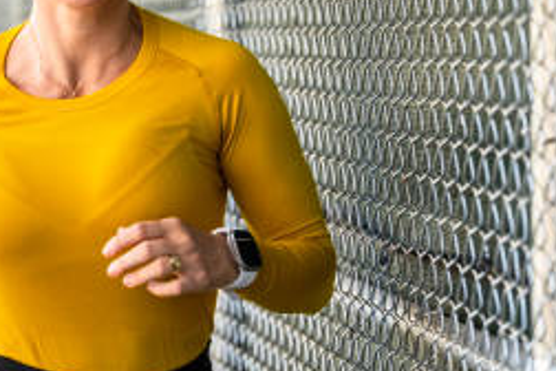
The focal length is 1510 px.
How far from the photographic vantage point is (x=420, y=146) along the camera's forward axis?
256cm

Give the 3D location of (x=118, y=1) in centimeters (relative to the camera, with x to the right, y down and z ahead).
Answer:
(-26, -29, 241)

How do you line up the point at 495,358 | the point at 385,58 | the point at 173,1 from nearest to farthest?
the point at 495,358 → the point at 385,58 → the point at 173,1

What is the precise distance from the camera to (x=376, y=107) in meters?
2.75

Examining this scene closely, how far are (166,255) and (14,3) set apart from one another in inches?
178

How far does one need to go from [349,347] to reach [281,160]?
0.72 metres

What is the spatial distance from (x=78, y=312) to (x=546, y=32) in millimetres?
879

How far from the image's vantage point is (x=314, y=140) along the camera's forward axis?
3.17 meters

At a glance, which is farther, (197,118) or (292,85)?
(292,85)

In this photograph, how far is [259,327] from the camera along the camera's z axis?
353 cm

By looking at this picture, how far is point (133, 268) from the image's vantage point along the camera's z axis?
213 centimetres

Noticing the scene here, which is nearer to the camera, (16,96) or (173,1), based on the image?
(16,96)

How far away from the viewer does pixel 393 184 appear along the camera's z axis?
8.86ft

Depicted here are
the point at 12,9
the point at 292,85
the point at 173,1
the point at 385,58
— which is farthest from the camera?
the point at 12,9

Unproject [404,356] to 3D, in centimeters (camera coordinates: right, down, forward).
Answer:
(22, 30, 270)

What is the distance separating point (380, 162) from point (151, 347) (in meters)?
0.60

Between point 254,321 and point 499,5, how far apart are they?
151 cm

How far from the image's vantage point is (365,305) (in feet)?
9.48

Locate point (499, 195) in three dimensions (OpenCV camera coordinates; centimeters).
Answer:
(33, 1, 223)

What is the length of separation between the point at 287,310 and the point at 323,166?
774mm

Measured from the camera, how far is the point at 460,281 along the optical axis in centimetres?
248

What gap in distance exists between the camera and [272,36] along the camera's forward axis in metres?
3.31

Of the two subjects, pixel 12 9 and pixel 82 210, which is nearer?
pixel 82 210
